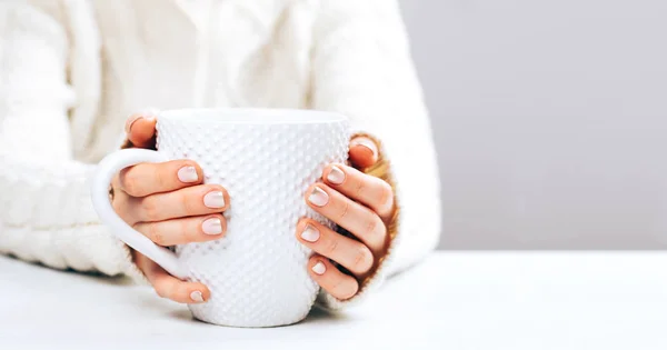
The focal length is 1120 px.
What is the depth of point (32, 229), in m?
0.76
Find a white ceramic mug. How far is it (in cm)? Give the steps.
Pixel: (252, 213)
Opposite edges: (239, 109), (244, 325)
Span in pixels = √((244 - 239)² + (325 - 109)²) = 216 px
Real span ≈ 11.0 cm
Distance = focal length · real span / span in pixels = 1120 · 11.0 / 216 = 57.0 cm
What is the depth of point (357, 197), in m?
0.60
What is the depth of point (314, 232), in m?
0.57
